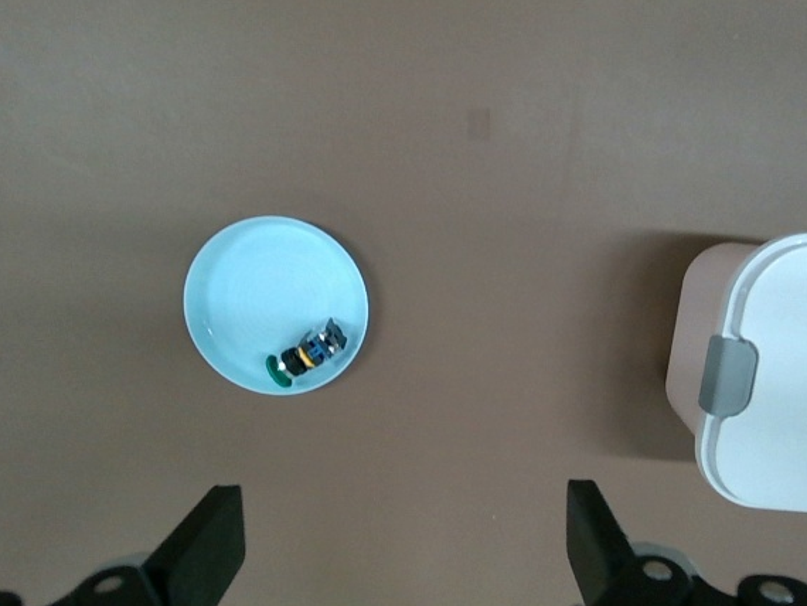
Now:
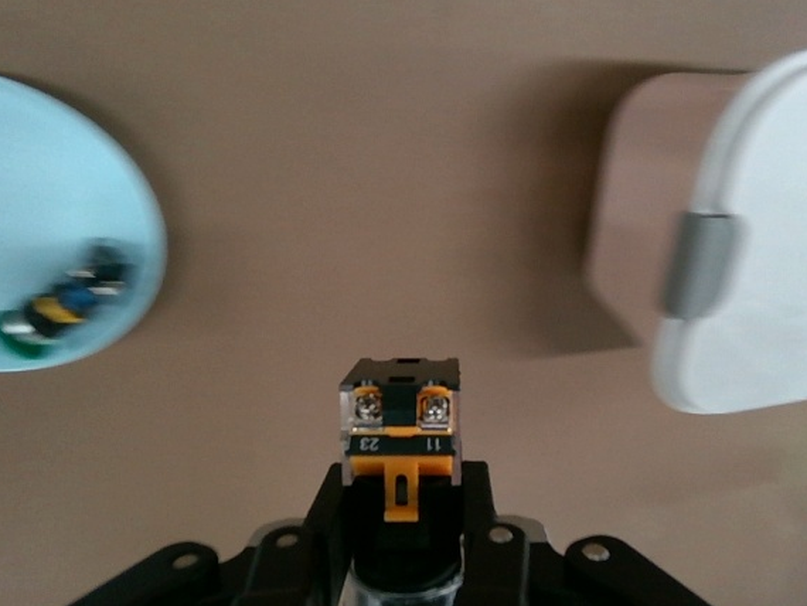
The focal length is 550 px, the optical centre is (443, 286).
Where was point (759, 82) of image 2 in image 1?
[765, 250]
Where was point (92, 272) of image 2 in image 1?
[324, 337]
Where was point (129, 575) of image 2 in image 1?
on the gripper
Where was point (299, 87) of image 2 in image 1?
[465, 238]
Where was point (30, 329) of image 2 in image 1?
[285, 368]
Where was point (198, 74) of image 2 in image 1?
[407, 227]
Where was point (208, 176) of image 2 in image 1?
[401, 287]
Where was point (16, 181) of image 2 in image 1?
[297, 280]
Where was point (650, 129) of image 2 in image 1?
[704, 281]
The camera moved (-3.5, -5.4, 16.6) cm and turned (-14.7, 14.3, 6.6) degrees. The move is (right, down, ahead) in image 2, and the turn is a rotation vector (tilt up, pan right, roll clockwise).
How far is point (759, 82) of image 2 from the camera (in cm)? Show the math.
In image 1: (765, 250)
Lens distortion: small
Corrected for the turn = (765, 250) rotated by (14.7, -14.3, -6.6) degrees = (600, 86)
Shift in x = 600 - 759 = -159 px
Pixels from centre = 600 - 443 = 157 px
Depth = (focal length · move right - pixels from centre · move ahead) / shift = (550 · (-3.5) - 157 · 16.6) / (-159) = (-1925 - 2606.2) / (-159) = -4531.2 / (-159) = 28.5 cm
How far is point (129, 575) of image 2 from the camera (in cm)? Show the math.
In image 1: it moves with the camera, so can't triangulate
Depth ≈ 10.5 cm
